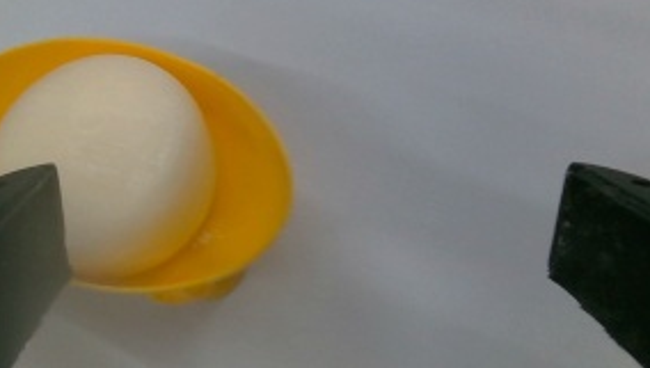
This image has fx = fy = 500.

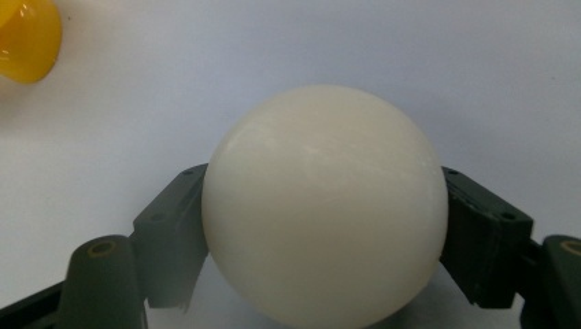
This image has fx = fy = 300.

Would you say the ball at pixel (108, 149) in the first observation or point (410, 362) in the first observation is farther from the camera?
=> Point (410, 362) in the first observation.
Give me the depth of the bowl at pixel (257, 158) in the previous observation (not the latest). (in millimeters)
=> About 158 millimeters.
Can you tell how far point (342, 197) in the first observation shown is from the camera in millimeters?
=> About 191 millimeters.
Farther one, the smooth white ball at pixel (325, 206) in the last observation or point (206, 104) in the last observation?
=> Point (206, 104) in the last observation.
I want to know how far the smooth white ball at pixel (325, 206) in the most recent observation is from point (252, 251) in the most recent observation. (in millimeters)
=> About 21 millimeters.
